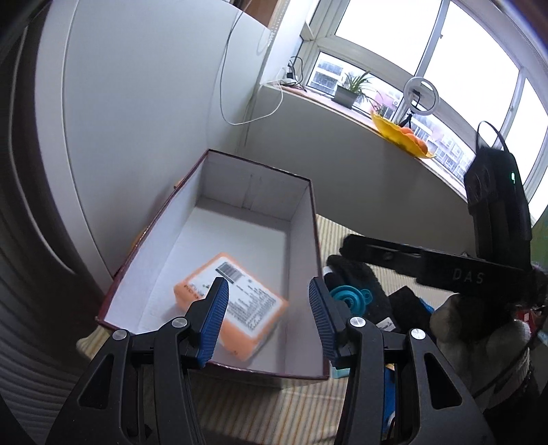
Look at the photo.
greater camera distance (point (216,361), the potted plant) ... potted plant
distance camera to point (160,133) (mm) ... 314
depth reading for point (298,237) (mm) ... 322
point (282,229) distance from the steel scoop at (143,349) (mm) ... not in frame
